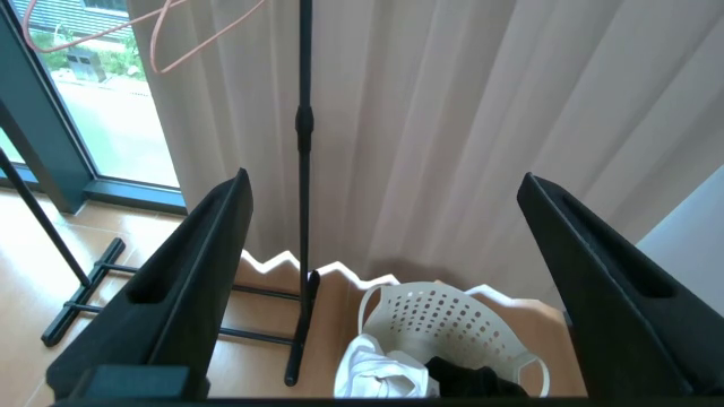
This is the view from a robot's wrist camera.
Does the surface at 243,375 fall at a range of less than 1600mm from the camera?
Answer:
Yes.
Does the surface at 89,305 fall at a range of less than 3000mm from the camera?
Answer:
Yes.
Does the surface at 448,325 fall at a range of less than 1600mm from the camera?
Answer:
Yes.
Does the surface at 563,65 fall at a range of less than 300mm from the camera?
Answer:
No.
Does the surface at 341,335 fall at a range of less than 800mm from the camera?
Answer:
No.
Does the surface at 411,239 fall at a range of less than 700mm from the camera?
Answer:
No.
Let me know the depth of the surface at 481,104.
Answer:
831mm.
How far is the surface at 481,104 to the surface at 89,305?
Answer:
1362mm.
